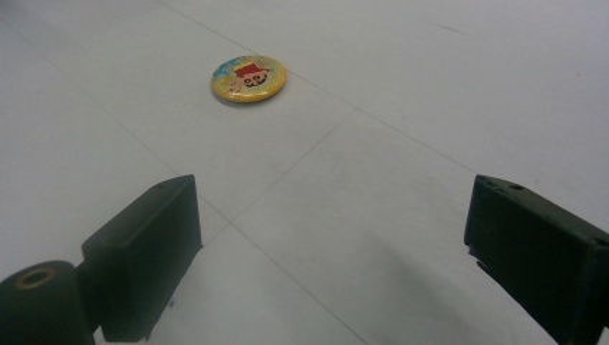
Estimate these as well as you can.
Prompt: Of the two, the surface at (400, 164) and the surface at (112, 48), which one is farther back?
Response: The surface at (112, 48) is the farther one.

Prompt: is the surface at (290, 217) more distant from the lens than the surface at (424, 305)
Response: yes

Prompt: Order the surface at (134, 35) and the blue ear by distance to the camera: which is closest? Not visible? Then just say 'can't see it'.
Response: can't see it

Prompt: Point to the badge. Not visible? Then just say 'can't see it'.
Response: (247, 79)

